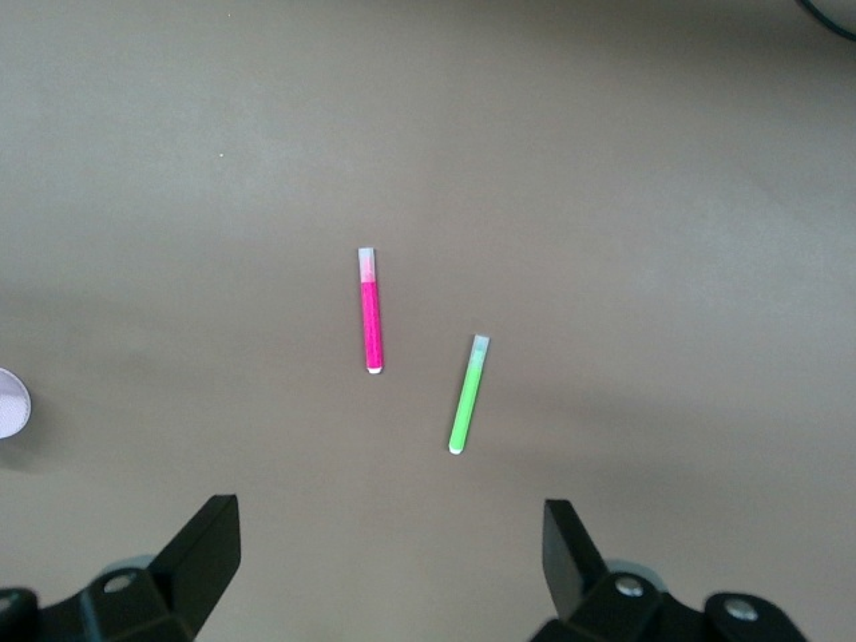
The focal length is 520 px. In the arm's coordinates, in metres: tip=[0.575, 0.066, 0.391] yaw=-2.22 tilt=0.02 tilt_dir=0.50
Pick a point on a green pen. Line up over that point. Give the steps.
Green pen: pixel (479, 344)
Going straight down, the gripper lands at: (423, 338)
Gap right in the picture ≈ 0.060 m
Gap up in the picture ≈ -0.006 m
Picture right, in the arm's axes = (cos(yaw), sin(yaw)) = (cos(-2.22), sin(-2.22)) = (-0.605, -0.797)
Picture up, in the arm's axes = (-sin(yaw), cos(yaw)) = (0.797, -0.605)
Move = gap right × picture right + gap up × picture up = 0.060 × (-0.605, -0.797) + (-0.006) × (0.797, -0.605) = (-0.041, -0.044) m
Target = tip + move = (0.575, 0.066) + (-0.041, -0.044) = (0.534, 0.022) m
Length of the move = √((-0.041)² + (-0.044)²) = 0.060 m
Lined up to begin with (within 0.02 m)? 0.060 ≥ 0.02, so no
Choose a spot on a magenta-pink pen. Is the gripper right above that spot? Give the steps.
Magenta-pink pen: pixel (372, 340)
Going straight down, the gripper lands at: (423, 338)
Gap right in the picture ≈ -0.053 m
Gap up in the picture ≈ 0.000 m
Picture right, in the arm's axes = (cos(yaw), sin(yaw)) = (cos(-2.22), sin(-2.22)) = (-0.605, -0.797)
Picture up, in the arm's axes = (-sin(yaw), cos(yaw)) = (0.797, -0.605)
Move = gap right × picture right + gap up × picture up = -0.053 × (-0.605, -0.797) + 0.000 × (0.797, -0.605) = (0.032, 0.042) m
Target = tip + move = (0.575, 0.066) + (0.032, 0.042) = (0.607, 0.108) m
Length of the move = √(0.032² + 0.042²) = 0.053 m
Lined up (within 0.02 m)? 0.053 ≥ 0.02, so no
